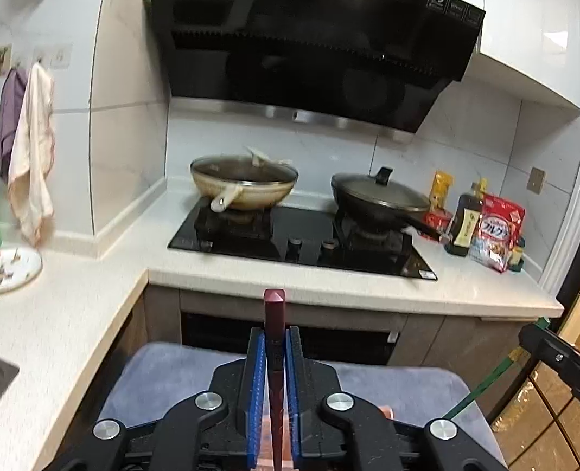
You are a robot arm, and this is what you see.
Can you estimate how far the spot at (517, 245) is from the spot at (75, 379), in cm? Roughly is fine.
Straight line: 137 cm.

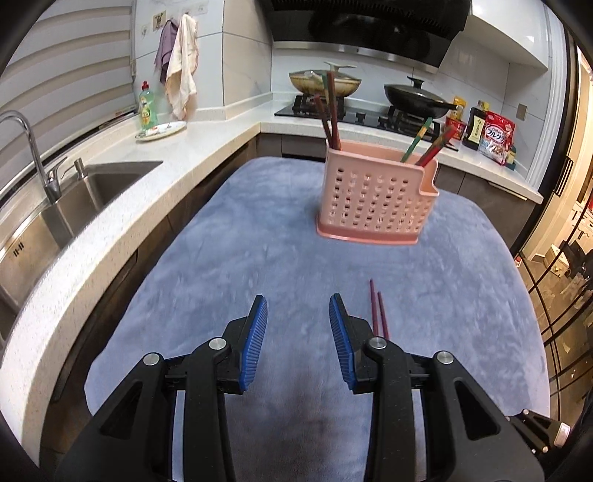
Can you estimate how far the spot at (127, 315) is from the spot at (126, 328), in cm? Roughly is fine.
Straight line: 2 cm.

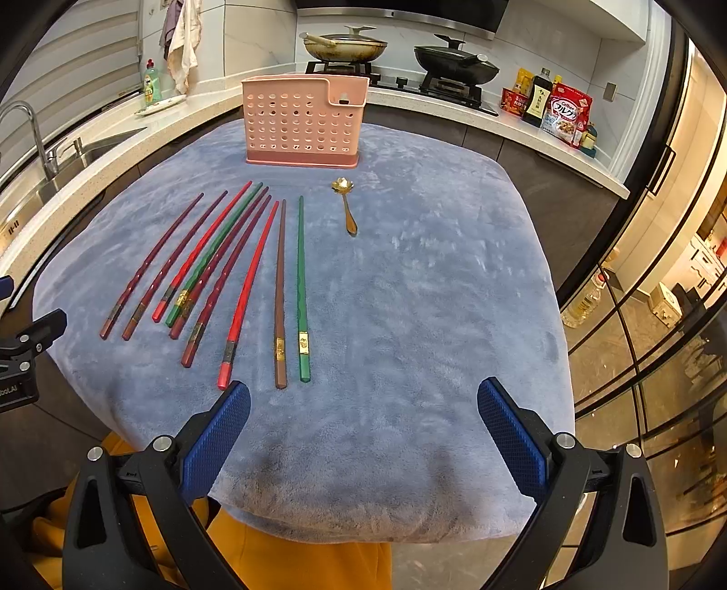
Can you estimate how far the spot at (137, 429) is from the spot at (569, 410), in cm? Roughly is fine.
Straight line: 38 cm.

